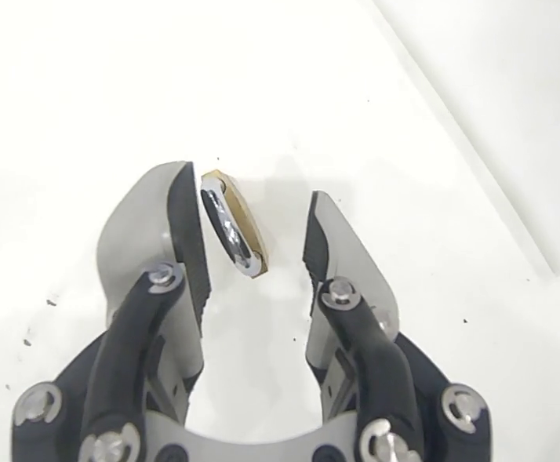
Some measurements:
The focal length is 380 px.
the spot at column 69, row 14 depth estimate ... 17 cm
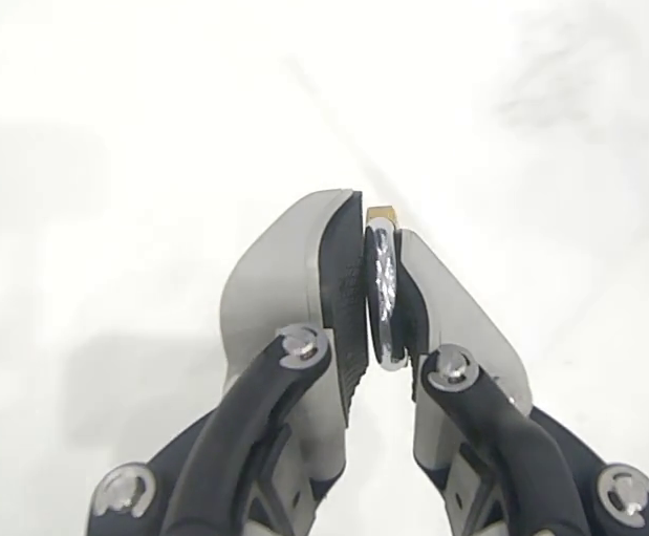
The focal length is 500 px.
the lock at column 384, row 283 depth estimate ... 11 cm
